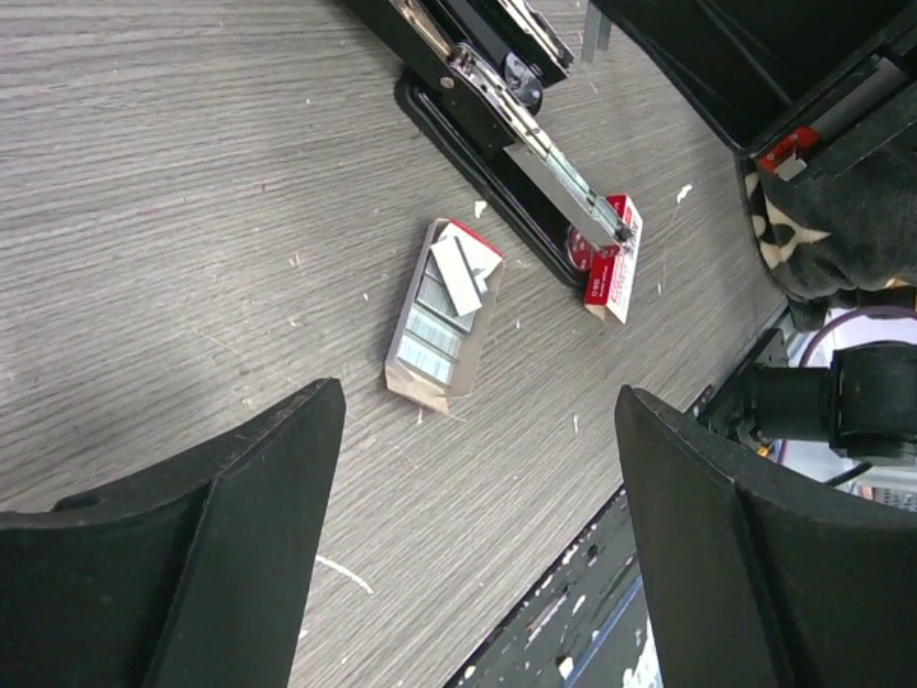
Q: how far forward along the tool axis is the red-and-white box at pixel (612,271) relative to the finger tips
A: ~6.1 in
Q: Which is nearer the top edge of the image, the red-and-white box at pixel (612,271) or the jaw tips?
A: the red-and-white box at pixel (612,271)
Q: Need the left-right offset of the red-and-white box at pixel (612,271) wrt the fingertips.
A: 2.8 in to the right
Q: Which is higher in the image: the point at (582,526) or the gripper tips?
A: the gripper tips
